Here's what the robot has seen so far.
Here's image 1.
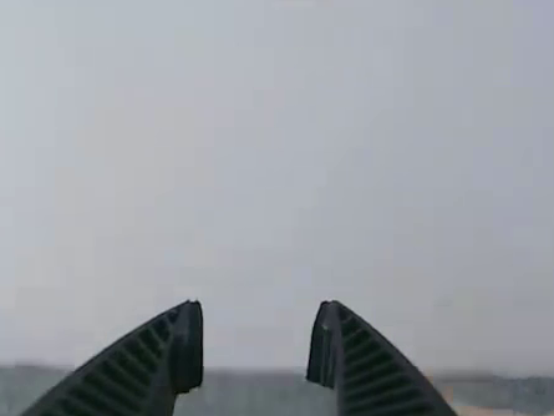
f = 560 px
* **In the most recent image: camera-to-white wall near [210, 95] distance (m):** 0.417
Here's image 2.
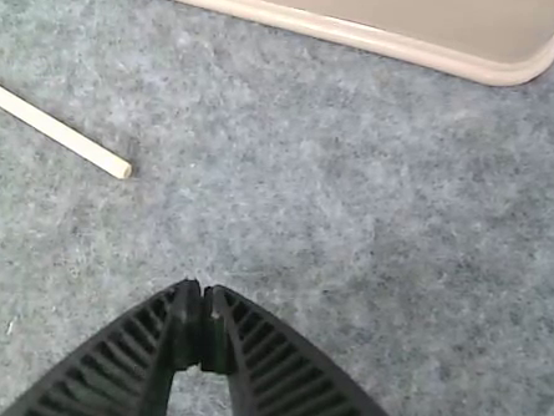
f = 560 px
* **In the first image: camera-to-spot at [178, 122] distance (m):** 0.428
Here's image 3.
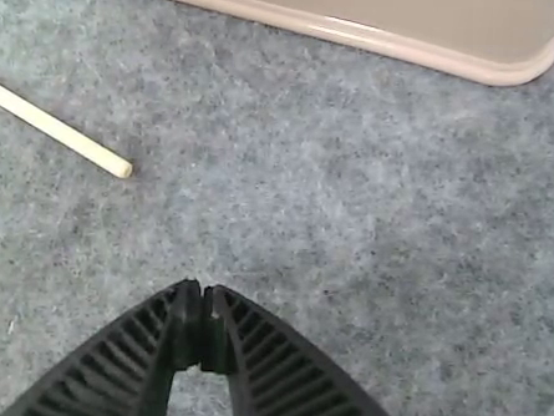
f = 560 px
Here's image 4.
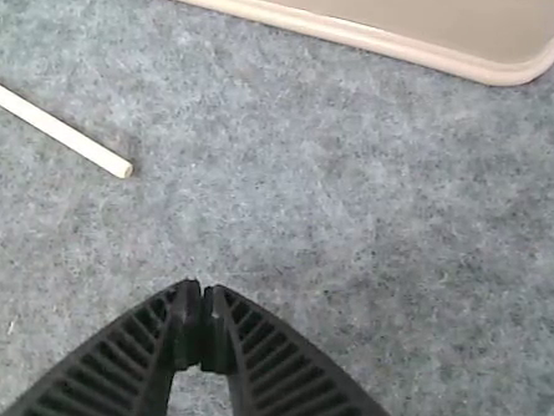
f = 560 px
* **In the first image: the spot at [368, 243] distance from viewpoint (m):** 0.458
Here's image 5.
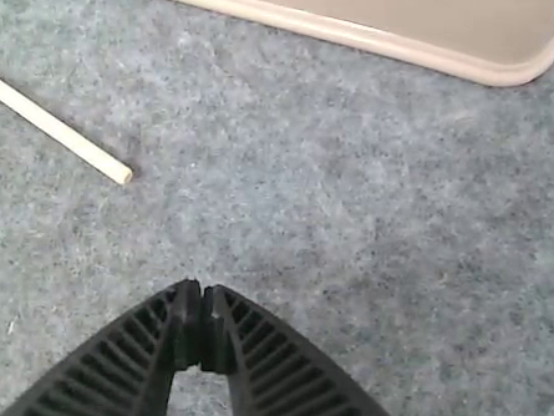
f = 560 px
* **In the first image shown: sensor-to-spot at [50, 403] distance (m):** 0.088
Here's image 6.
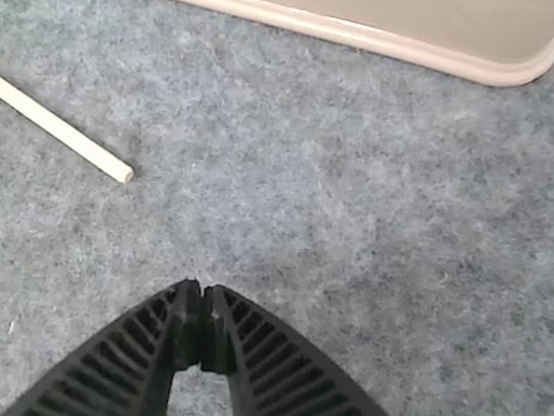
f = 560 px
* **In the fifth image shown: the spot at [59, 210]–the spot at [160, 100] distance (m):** 0.048
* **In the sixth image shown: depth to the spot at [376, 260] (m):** 0.163
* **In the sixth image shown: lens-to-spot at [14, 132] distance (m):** 0.182
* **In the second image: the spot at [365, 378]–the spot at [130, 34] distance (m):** 0.136
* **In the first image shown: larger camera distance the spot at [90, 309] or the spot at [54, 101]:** spot at [90, 309]
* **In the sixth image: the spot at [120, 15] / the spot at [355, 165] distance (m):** 0.099
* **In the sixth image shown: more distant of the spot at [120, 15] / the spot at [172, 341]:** spot at [120, 15]
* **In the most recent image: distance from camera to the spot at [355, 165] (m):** 0.173
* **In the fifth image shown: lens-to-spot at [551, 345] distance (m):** 0.153
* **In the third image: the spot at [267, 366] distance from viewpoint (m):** 0.096
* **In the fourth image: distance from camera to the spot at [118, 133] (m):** 0.180
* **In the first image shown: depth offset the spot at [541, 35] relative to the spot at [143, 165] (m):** -0.062
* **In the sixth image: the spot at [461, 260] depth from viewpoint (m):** 0.162
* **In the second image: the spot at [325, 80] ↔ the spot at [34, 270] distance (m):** 0.109
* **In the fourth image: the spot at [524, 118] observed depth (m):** 0.176
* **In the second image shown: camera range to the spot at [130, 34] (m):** 0.193
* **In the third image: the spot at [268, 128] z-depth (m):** 0.178
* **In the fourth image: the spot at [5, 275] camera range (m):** 0.166
